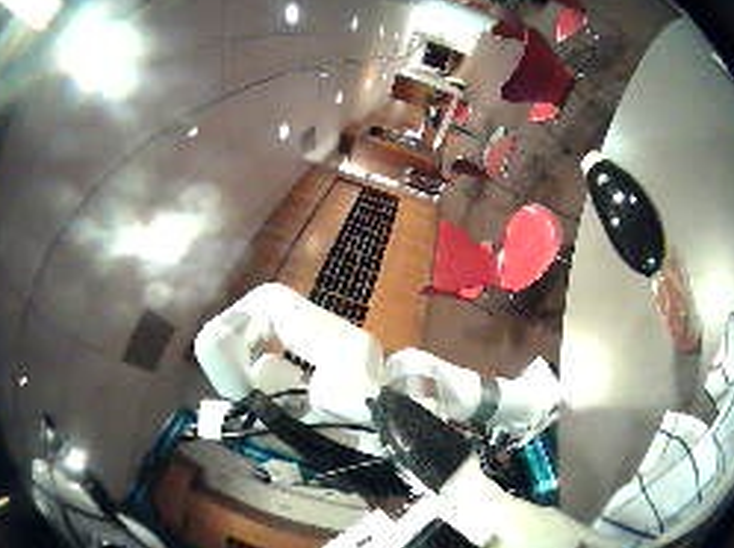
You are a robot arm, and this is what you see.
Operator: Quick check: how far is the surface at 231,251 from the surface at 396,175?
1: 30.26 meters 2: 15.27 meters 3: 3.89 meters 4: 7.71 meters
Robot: 3
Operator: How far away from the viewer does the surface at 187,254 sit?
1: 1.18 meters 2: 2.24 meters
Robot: 2
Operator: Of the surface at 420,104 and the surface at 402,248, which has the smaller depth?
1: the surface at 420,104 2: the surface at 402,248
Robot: 2
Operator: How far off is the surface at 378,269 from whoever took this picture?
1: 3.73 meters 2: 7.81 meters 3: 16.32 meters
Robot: 1
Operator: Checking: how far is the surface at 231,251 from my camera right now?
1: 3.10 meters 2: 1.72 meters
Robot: 1
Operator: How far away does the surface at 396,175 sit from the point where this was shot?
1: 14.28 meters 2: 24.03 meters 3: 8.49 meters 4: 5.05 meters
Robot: 4
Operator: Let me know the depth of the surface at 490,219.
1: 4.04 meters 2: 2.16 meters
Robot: 2
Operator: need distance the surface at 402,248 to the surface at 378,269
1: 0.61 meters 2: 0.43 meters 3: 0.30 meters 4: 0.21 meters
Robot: 1
